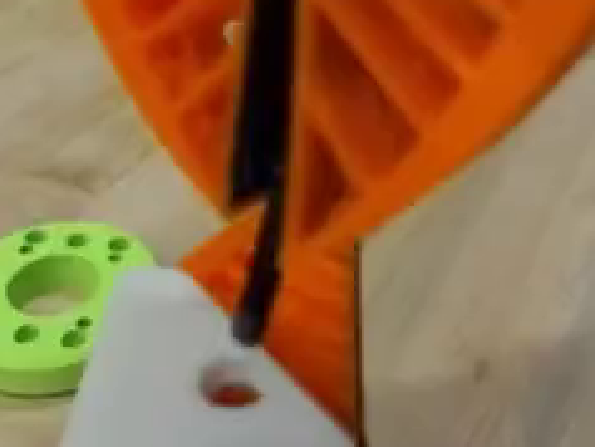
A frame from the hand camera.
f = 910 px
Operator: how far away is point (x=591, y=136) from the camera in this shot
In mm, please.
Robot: 510 millimetres
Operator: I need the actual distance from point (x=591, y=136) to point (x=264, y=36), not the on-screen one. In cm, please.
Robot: 41.5 centimetres
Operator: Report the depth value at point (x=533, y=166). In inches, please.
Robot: 19.2 inches
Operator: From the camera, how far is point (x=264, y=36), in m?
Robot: 0.134 metres
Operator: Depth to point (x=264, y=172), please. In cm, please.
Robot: 14.2 centimetres
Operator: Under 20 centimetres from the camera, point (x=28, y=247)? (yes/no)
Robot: no
